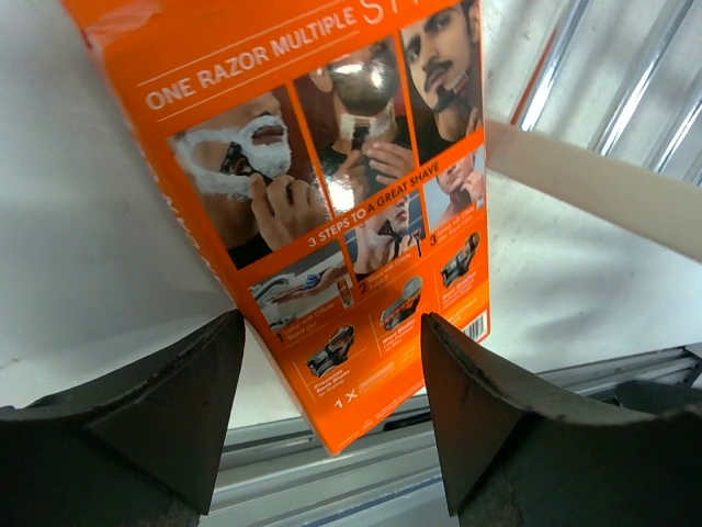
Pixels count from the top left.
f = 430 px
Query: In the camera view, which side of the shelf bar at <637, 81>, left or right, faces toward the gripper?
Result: left
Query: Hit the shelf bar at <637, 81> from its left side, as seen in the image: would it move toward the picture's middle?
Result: no
